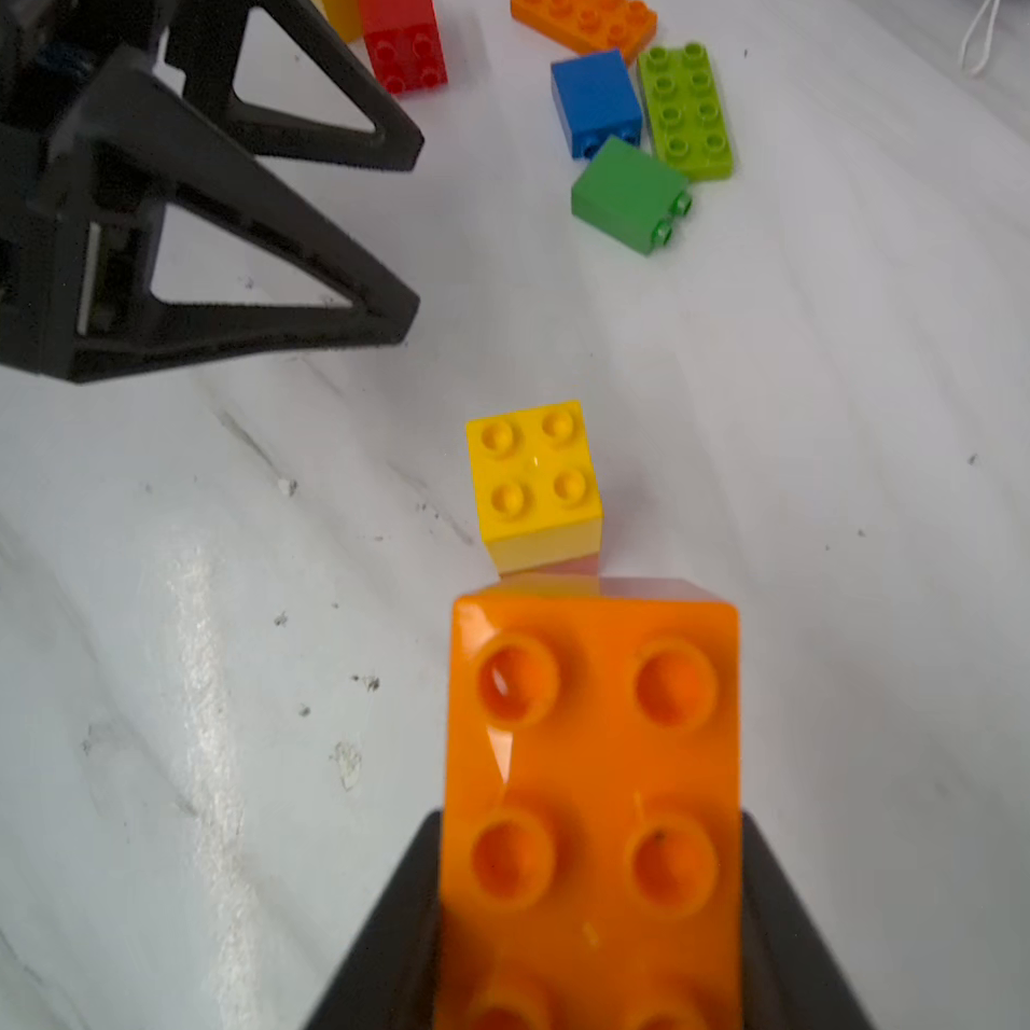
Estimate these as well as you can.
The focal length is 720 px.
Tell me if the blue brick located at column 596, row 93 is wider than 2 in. no
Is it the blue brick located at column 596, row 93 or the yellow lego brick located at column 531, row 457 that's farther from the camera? blue brick
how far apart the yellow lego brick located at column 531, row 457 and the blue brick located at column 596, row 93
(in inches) 7.5
